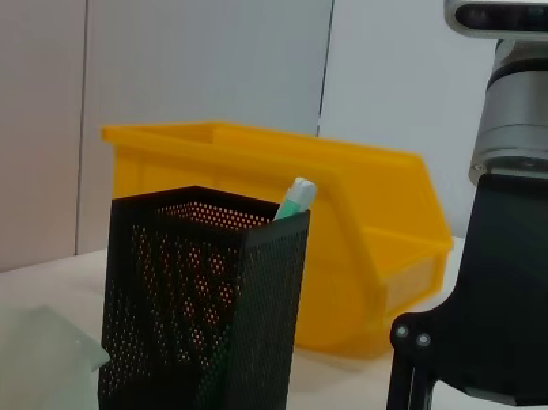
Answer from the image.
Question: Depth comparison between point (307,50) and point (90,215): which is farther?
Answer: Point (307,50).

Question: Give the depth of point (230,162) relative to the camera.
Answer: Approximately 52.4cm.

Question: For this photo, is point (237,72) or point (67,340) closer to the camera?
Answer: Point (67,340).

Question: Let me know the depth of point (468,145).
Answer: Approximately 94.2cm.

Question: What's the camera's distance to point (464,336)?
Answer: Approximately 32.8cm.

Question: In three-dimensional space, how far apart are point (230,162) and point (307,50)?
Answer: Approximately 46.5cm.

